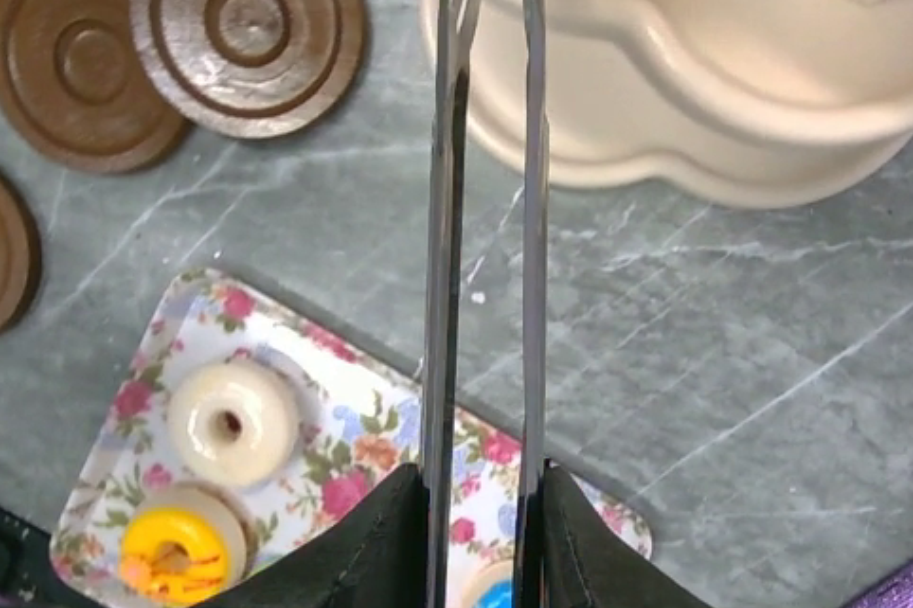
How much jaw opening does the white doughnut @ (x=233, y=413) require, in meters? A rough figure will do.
0.07
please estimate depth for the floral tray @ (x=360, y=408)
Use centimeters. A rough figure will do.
41
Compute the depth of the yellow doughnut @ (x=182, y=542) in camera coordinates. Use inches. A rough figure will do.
16
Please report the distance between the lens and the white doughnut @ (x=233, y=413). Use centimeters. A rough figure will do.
40
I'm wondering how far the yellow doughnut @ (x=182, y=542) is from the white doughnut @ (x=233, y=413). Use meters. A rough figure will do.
0.08
